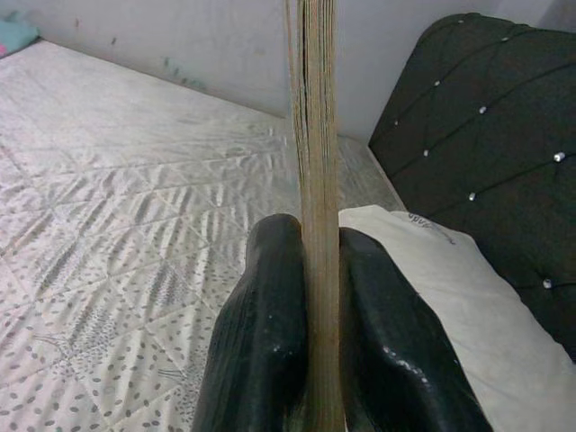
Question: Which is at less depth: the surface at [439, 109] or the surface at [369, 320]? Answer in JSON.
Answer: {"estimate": "surface at [369, 320]"}

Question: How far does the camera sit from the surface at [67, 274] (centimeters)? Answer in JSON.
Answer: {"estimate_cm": 53}

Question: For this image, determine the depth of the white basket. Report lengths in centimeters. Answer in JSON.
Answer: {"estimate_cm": null}

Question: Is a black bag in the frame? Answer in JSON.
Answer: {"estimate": false}

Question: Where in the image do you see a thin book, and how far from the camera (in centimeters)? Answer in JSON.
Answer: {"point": [311, 181], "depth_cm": 8}

